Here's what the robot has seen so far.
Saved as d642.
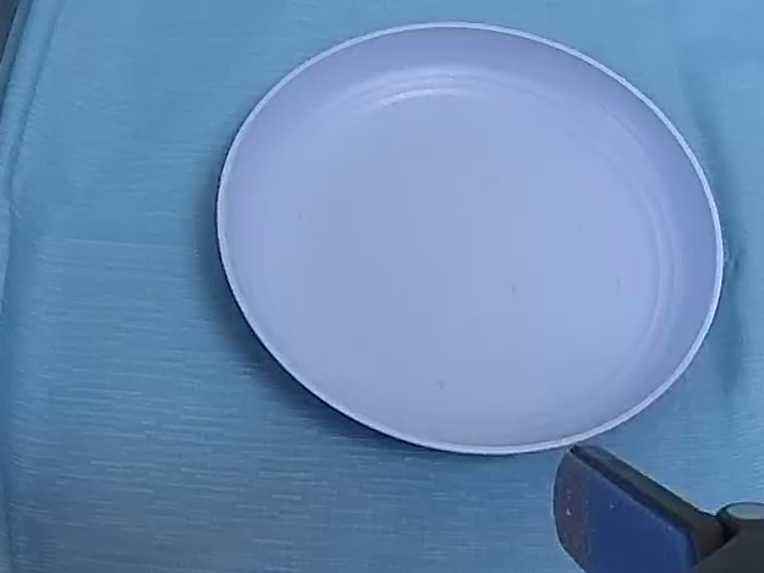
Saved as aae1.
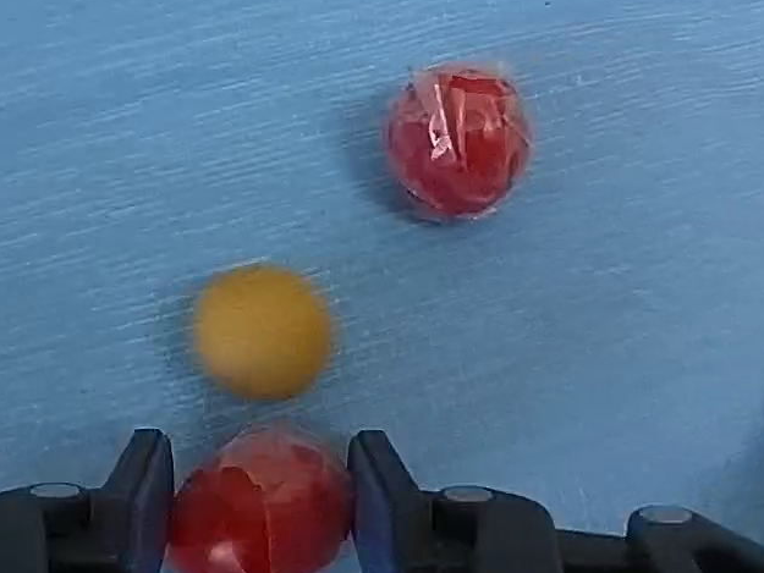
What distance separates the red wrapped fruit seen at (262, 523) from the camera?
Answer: around 5.2 inches
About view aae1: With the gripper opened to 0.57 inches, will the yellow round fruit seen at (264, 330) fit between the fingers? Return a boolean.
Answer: false
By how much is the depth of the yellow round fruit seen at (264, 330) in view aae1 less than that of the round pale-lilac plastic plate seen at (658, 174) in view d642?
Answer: 7.3 inches
